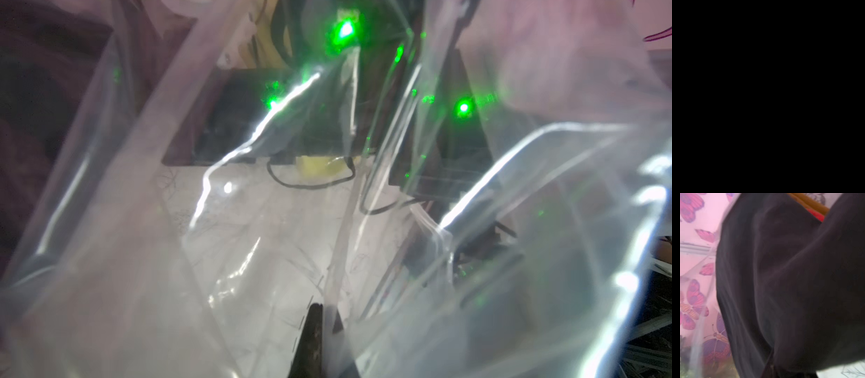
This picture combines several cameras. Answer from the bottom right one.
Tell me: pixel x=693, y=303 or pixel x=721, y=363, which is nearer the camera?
pixel x=721, y=363

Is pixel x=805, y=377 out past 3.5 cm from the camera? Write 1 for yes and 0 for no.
1

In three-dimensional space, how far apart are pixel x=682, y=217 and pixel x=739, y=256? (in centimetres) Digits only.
44.2

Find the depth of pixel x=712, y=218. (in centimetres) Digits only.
48.2

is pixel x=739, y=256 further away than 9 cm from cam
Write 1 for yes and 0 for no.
1

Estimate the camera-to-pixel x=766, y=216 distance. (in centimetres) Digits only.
14.0

